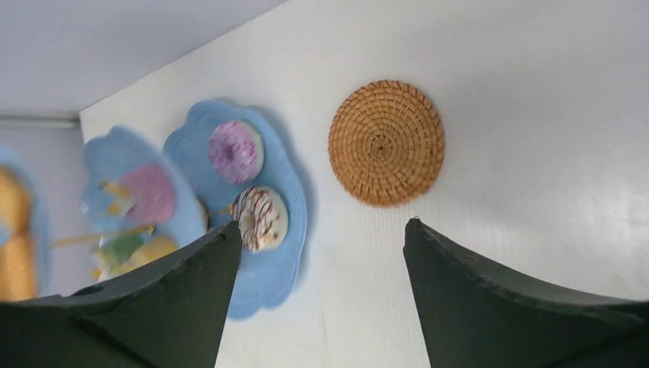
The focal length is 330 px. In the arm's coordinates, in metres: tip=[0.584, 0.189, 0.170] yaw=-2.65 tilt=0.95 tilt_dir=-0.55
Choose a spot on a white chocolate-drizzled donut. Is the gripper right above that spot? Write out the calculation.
White chocolate-drizzled donut: at (260, 214)
Where the gripper would land: (429, 192)
Offset right in the image ≈ -0.158 m
Offset up in the image ≈ -0.029 m
Image right, in the arm's axes = (cos(yaw), sin(yaw)) = (cos(-2.65), sin(-2.65)) = (-0.882, -0.472)
Image up, in the arm's axes = (-sin(yaw), cos(yaw)) = (0.472, -0.882)
Move = offset right * image right + offset up * image up = -0.158 * (-0.882, -0.472) + (-0.029) * (0.472, -0.882) = (0.126, 0.100) m
New position = tip + move = (0.584, 0.189) + (0.126, 0.100) = (0.710, 0.289) m
Length of the move = sqrt(0.126^2 + 0.100^2) = 0.161 m
Lined up (within 0.02 m)? 0.161 >= 0.02, so no
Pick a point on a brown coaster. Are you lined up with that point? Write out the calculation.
Brown coaster: at (386, 134)
Where the gripper would land: (429, 192)
Offset right in the image ≈ -0.038 m
Offset up in the image ≈ 0.048 m
Image right, in the arm's axes = (cos(yaw), sin(yaw)) = (cos(-2.65), sin(-2.65)) = (-0.882, -0.472)
Image up, in the arm's axes = (-sin(yaw), cos(yaw)) = (0.472, -0.882)
Move = offset right * image right + offset up * image up = -0.038 * (-0.882, -0.472) + 0.048 * (0.472, -0.882) = (0.056, -0.024) m
New position = tip + move = (0.584, 0.189) + (0.056, -0.024) = (0.640, 0.165) m
Length of the move = sqrt(0.056^2 + (-0.024)^2) = 0.061 m
Lined up (within 0.02 m)? 0.061 >= 0.02, so no
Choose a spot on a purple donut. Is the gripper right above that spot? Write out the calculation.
Purple donut: at (235, 146)
Where the gripper would land: (429, 192)
Offset right in the image ≈ -0.190 m
Offset up in the image ≈ 0.041 m
Image right, in the arm's axes = (cos(yaw), sin(yaw)) = (cos(-2.65), sin(-2.65)) = (-0.882, -0.472)
Image up, in the arm's axes = (-sin(yaw), cos(yaw)) = (0.472, -0.882)
Move = offset right * image right + offset up * image up = -0.190 * (-0.882, -0.472) + 0.041 * (0.472, -0.882) = (0.187, 0.054) m
New position = tip + move = (0.584, 0.189) + (0.187, 0.054) = (0.771, 0.243) m
Length of the move = sqrt(0.187^2 + 0.054^2) = 0.195 m
Lined up (within 0.02 m)? 0.195 >= 0.02, so no
